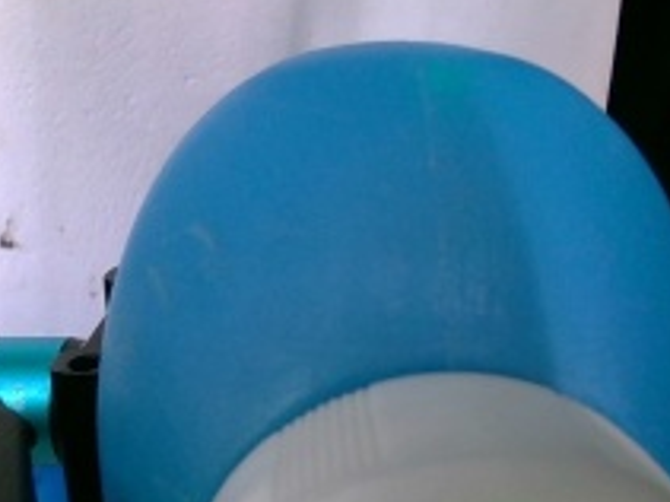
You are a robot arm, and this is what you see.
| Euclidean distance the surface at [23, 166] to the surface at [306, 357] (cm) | 25.3 |
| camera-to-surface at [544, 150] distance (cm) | 8.6 |
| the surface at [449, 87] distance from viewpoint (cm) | 8.9 |
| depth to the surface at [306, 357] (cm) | 7.5 |
